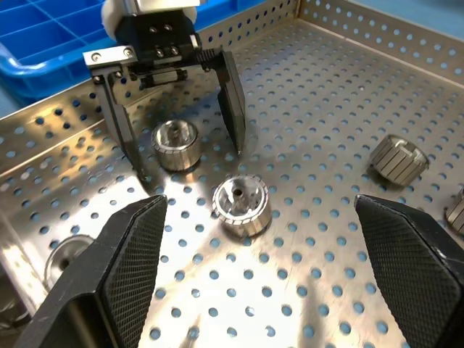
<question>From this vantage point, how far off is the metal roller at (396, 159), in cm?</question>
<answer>20.2 centimetres</answer>
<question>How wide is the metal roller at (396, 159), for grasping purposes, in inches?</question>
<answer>1.4 inches</answer>
